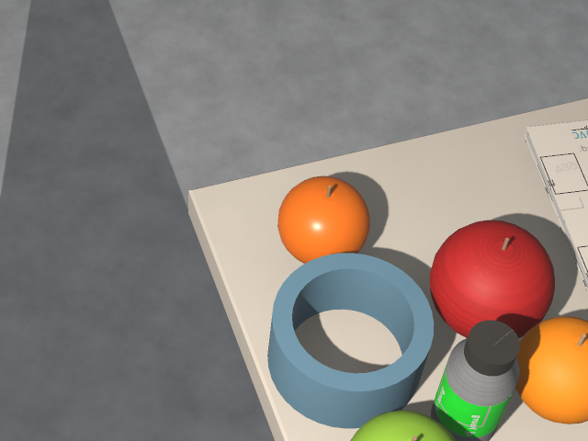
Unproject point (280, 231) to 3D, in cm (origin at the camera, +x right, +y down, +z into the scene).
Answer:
(-0.9, 0.7, 82.8)

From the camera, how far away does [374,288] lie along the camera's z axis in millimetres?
804

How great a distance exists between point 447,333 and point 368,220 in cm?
9.1

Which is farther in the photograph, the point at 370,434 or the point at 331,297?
the point at 331,297

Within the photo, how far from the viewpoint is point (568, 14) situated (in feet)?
7.154

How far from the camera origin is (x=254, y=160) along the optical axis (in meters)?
1.931

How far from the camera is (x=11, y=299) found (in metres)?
1.748

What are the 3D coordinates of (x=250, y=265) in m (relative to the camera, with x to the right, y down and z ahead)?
(-0.030, 0.031, 0.847)

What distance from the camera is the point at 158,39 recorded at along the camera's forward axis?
2.070m

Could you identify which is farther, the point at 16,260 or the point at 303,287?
the point at 16,260

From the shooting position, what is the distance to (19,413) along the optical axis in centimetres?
164.3

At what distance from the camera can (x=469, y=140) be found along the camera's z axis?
0.929m

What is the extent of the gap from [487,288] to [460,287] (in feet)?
0.056

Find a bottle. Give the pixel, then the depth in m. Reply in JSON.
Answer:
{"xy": [478, 382], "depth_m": 0.721}

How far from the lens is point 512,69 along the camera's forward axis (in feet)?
6.857

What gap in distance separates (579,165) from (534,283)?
0.167m

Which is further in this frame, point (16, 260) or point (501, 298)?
point (16, 260)

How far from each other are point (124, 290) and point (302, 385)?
104.4 centimetres
